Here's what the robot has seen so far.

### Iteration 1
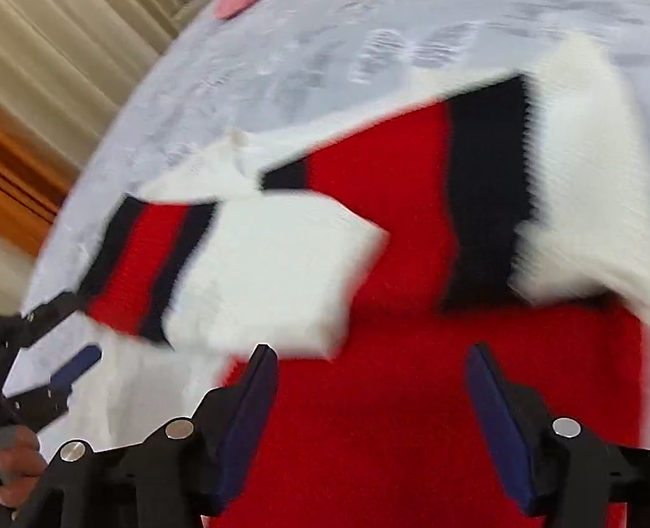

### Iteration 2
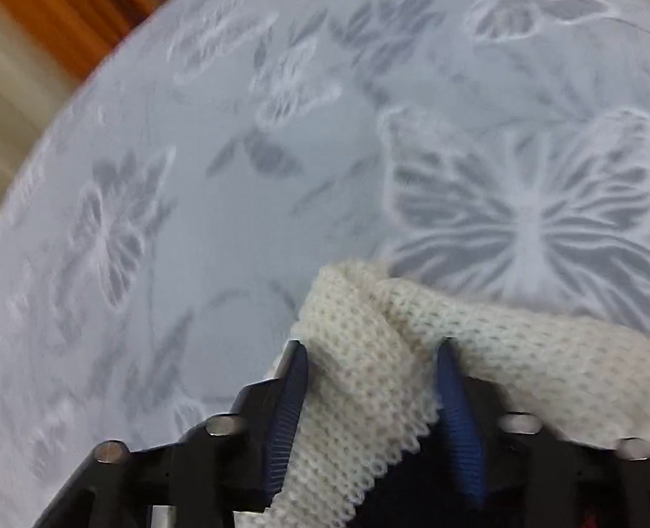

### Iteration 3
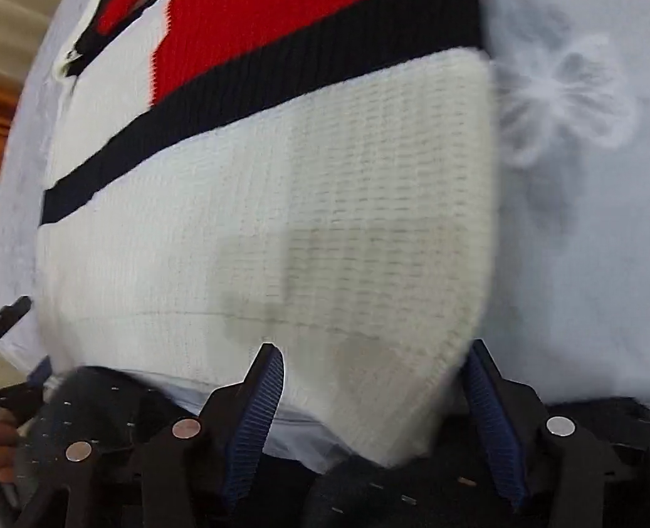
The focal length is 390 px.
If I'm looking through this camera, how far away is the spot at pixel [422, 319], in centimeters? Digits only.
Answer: 11.9
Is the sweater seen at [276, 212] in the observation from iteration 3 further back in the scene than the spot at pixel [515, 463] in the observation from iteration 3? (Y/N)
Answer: Y.
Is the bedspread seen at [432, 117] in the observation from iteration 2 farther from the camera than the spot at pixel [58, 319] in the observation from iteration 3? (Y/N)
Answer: N.
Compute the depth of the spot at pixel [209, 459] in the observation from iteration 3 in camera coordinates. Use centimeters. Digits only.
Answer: 7.0
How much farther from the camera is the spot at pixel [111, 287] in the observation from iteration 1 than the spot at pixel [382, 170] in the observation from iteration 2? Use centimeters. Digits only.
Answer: 18.1
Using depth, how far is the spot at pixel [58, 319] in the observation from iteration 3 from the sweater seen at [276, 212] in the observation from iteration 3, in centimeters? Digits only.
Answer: 28.2
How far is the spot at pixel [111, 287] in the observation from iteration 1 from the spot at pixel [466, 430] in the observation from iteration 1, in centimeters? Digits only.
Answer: 35.0
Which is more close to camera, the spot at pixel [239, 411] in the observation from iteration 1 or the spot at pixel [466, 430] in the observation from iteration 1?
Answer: spot at pixel [239, 411] in the observation from iteration 1
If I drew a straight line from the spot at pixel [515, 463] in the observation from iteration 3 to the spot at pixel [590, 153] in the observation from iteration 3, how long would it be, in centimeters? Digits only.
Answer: 10.2
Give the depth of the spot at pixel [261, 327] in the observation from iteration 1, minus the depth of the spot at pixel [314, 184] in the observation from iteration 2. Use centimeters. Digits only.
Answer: 4.9
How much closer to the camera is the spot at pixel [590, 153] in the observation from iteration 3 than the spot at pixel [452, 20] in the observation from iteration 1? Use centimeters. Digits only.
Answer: 21.3
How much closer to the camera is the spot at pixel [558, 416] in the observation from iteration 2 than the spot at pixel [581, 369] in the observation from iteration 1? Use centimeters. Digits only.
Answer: 3.6
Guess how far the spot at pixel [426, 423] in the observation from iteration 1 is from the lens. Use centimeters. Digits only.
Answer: 16.2
